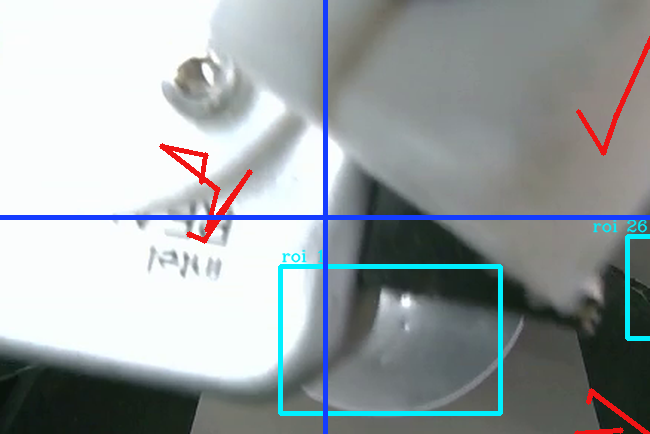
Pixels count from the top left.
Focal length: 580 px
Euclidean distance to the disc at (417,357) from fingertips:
1 inch
